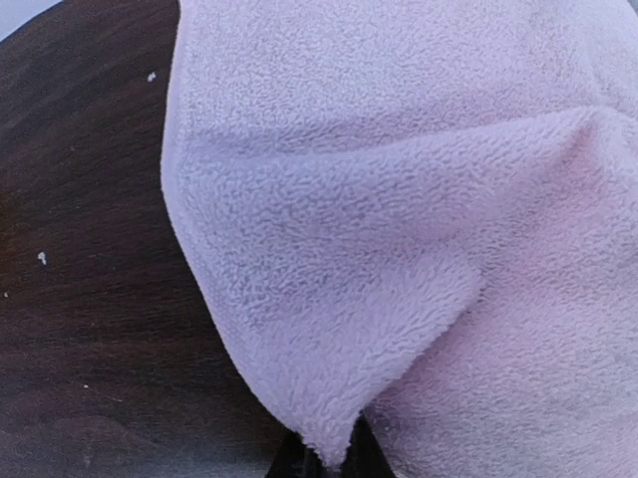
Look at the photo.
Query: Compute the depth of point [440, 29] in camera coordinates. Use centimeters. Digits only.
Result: 10.6
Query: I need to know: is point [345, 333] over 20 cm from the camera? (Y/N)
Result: N
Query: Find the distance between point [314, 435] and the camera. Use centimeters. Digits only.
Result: 7.7
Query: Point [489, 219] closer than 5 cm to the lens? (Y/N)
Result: N
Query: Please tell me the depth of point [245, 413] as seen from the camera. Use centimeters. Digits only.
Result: 9.5
